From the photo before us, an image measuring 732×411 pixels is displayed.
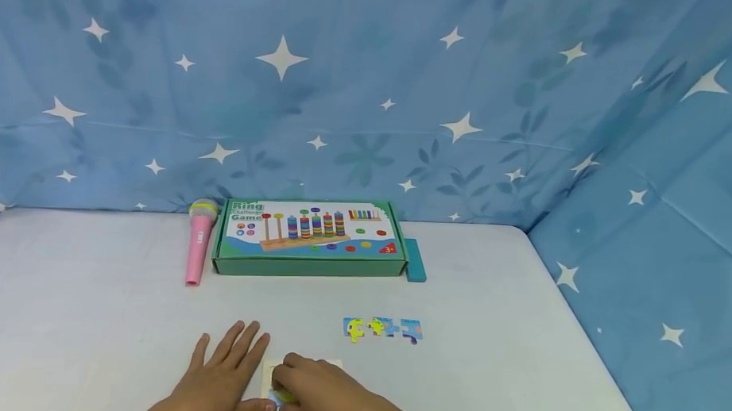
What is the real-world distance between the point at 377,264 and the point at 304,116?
29.9 centimetres

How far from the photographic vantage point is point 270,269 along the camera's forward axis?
1.962 feet

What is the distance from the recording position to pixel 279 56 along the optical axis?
43.0 cm

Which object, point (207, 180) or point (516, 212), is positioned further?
point (516, 212)

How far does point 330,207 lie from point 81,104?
0.44 metres

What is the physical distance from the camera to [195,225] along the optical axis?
0.62 metres

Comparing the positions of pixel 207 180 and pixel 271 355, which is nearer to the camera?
pixel 271 355

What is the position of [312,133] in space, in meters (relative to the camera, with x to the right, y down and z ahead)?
(-0.082, -0.125, 0.569)

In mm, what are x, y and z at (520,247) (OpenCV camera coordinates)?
(285, 84, 771)

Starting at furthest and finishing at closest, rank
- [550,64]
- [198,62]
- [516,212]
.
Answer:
[516,212] → [550,64] → [198,62]

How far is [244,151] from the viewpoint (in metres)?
0.60

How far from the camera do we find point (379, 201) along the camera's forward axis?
0.72 m

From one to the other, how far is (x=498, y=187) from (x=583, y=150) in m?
0.14

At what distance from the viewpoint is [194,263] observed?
59.0 cm

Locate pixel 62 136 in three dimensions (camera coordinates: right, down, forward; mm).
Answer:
(-472, -118, 510)

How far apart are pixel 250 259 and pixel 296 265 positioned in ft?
0.25

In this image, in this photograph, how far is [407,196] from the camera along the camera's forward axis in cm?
71.9

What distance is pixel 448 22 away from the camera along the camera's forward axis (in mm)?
456

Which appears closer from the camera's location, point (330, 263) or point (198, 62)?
point (198, 62)

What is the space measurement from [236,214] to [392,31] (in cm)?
41.3

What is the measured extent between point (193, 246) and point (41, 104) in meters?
0.33

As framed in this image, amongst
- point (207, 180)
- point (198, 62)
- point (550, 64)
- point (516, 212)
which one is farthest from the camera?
point (516, 212)

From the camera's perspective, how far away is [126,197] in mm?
630
